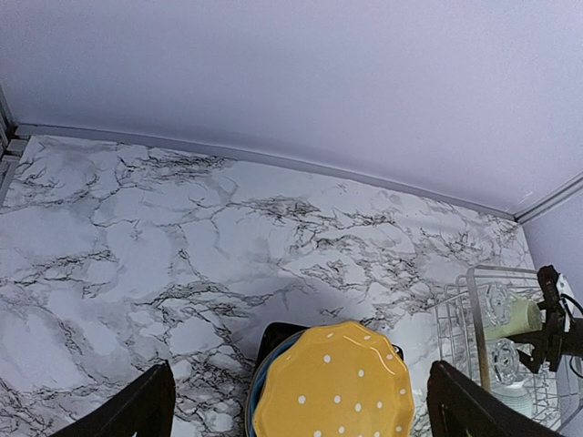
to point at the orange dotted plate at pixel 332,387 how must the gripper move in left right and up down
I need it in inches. 1.3 in right; 6.9 in down
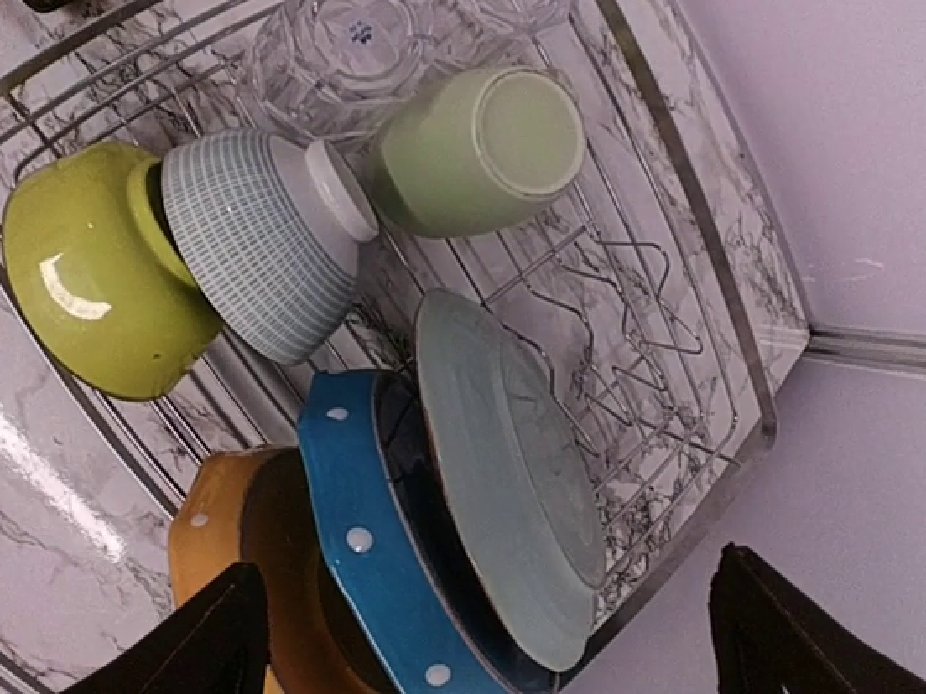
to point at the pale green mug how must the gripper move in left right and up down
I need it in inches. 0.1 in left; 1.7 in up
